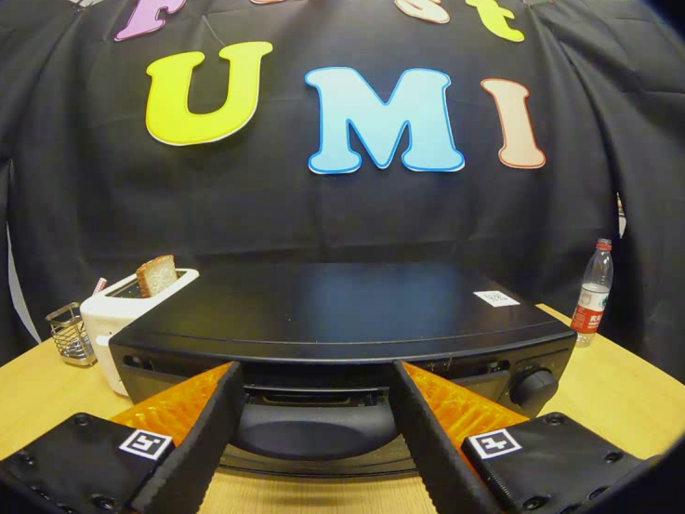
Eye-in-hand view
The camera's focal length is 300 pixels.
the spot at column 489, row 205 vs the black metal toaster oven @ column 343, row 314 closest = The black metal toaster oven @ column 343, row 314
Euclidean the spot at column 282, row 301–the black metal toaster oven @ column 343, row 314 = 5.4 centimetres
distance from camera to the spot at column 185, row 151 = 55.4 centimetres
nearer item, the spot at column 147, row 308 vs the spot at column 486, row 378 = The spot at column 486, row 378
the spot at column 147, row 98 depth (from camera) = 51.8 centimetres
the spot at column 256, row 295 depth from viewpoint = 24.8 centimetres
